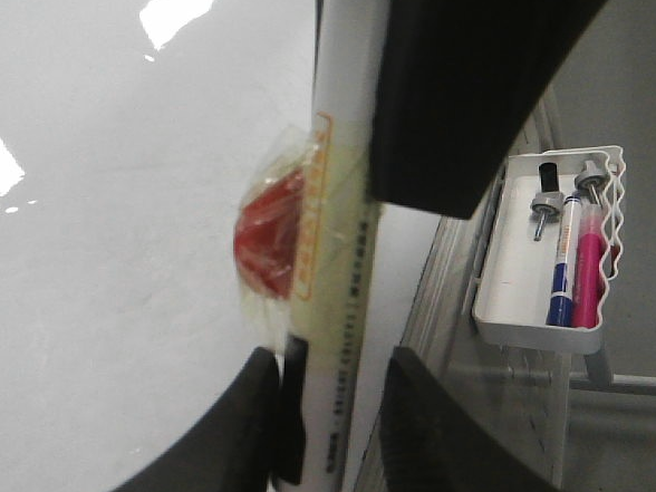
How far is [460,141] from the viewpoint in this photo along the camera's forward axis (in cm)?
9.3

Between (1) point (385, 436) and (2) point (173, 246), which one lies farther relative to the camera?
(2) point (173, 246)

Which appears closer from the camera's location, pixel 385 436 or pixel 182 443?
pixel 182 443

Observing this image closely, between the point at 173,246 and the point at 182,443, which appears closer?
the point at 182,443

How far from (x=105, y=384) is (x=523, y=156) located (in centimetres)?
48.7

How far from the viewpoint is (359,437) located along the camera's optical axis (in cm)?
20.7

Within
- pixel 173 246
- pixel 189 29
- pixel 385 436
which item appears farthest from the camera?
pixel 189 29

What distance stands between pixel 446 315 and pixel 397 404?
5.85 inches

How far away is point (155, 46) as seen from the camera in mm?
261

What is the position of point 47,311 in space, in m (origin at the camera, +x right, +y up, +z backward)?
(-0.093, -0.022, -0.185)

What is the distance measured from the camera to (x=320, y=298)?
101mm

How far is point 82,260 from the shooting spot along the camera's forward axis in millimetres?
198

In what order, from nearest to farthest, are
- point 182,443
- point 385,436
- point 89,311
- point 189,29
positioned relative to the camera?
1. point 182,443
2. point 385,436
3. point 89,311
4. point 189,29

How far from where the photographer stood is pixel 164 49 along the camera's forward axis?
0.262 metres

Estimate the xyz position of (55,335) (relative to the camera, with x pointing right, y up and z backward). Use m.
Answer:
(-0.089, -0.029, -0.182)

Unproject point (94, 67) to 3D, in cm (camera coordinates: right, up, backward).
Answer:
(-10.2, 7.8, -24.1)

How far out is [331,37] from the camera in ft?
0.309

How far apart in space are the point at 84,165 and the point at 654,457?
4.122 feet

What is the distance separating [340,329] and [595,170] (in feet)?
1.573

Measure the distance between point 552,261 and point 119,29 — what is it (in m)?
0.375

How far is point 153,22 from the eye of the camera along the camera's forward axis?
26.8 cm

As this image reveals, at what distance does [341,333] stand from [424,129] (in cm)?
3.9

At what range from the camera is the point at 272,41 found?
0.973ft
